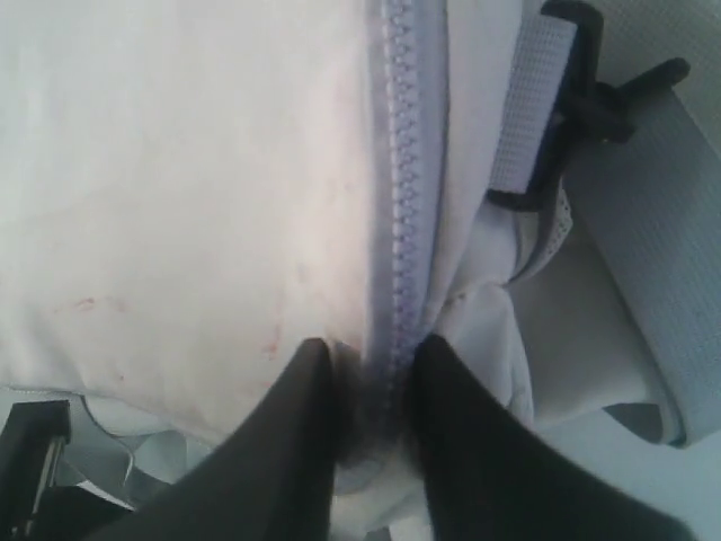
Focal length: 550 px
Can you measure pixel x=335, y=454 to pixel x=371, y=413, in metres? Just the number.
0.012
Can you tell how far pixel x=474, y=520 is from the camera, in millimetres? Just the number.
64
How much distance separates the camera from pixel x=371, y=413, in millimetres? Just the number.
109
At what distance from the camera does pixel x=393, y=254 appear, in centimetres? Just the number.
10.3
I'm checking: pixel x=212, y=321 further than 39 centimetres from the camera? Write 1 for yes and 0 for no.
0
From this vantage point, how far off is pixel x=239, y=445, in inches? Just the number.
3.1
